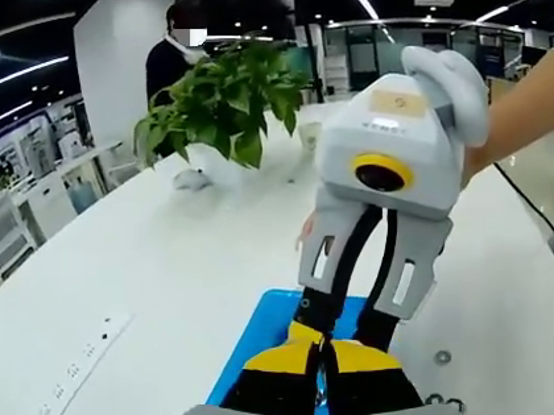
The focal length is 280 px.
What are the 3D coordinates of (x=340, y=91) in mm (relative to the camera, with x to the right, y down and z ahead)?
(1371, -2635, 5779)

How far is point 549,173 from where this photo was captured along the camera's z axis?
6.103 ft

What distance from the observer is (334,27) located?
506.1 cm

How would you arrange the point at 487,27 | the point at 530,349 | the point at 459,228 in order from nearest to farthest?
the point at 530,349 < the point at 459,228 < the point at 487,27

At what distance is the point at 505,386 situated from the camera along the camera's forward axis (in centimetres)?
14.1

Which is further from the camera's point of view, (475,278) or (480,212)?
(480,212)

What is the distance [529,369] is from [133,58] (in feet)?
11.951

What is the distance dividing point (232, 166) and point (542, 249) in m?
0.638

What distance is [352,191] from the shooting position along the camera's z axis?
0.151 meters

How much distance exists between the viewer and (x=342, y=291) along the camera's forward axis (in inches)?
6.16

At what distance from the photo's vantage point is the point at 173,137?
56.5 cm

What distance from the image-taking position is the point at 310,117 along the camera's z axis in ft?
4.156

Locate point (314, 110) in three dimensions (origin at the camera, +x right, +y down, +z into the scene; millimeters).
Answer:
(193, -533, 1441)

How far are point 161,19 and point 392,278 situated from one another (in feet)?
12.581

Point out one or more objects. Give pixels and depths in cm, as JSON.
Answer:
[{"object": "potted plant", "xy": [222, 104], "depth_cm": 49.1}]

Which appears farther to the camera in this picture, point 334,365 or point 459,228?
point 459,228

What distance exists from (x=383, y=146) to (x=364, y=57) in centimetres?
627.5

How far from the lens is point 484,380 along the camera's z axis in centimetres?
15.8
